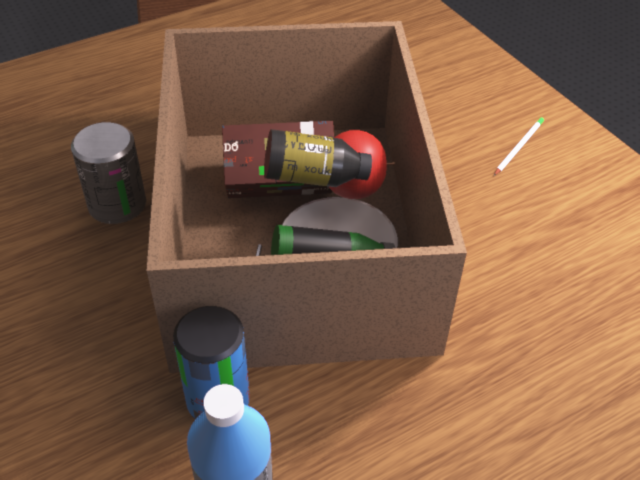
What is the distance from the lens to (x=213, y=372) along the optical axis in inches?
29.22

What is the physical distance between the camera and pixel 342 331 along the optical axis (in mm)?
832

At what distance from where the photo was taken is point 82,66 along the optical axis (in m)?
1.236

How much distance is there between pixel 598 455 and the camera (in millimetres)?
802

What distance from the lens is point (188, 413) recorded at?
0.827m

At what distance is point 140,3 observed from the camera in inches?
72.90

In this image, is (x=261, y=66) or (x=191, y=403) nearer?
(x=191, y=403)

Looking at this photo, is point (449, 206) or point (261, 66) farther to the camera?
point (261, 66)

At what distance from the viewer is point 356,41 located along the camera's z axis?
1.031 metres

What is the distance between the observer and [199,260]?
0.745 metres

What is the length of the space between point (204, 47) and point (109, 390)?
1.464 feet

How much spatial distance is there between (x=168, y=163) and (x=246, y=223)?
170 mm

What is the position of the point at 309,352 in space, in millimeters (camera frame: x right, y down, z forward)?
(-11, 120, 855)

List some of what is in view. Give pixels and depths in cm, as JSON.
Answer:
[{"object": "pen", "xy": [519, 146], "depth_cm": 111.3}, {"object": "bottle", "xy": [313, 159], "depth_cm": 84.8}]

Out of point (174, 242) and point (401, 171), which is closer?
point (174, 242)

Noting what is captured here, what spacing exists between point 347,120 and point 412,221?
22.7 cm

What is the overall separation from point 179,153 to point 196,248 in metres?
0.121

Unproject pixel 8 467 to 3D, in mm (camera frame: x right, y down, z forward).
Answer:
(-306, 223, 784)
